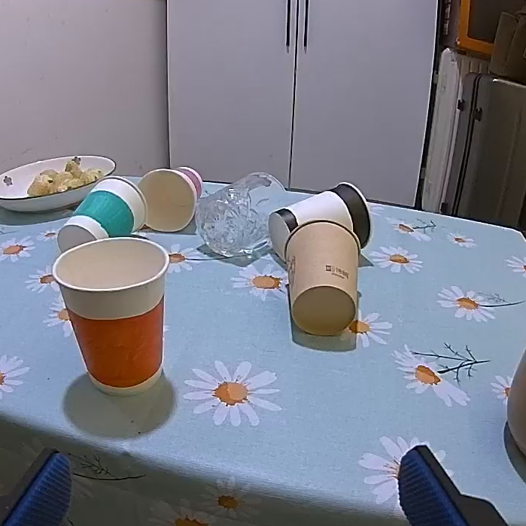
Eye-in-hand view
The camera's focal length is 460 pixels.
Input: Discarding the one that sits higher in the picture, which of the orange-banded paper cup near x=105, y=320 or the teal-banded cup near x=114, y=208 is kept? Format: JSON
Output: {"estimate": "the orange-banded paper cup"}
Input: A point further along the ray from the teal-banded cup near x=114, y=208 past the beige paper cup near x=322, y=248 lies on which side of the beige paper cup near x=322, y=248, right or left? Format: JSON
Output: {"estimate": "right"}
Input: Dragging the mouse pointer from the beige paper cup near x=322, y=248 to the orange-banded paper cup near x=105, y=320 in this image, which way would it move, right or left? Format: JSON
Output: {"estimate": "left"}
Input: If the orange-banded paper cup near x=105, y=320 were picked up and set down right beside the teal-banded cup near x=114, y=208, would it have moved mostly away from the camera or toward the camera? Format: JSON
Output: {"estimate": "away from the camera"}
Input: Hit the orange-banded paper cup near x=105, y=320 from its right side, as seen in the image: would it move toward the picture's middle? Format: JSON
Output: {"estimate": "no"}
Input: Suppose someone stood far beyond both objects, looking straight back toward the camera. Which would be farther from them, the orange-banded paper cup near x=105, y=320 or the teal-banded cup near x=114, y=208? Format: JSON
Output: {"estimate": "the orange-banded paper cup"}
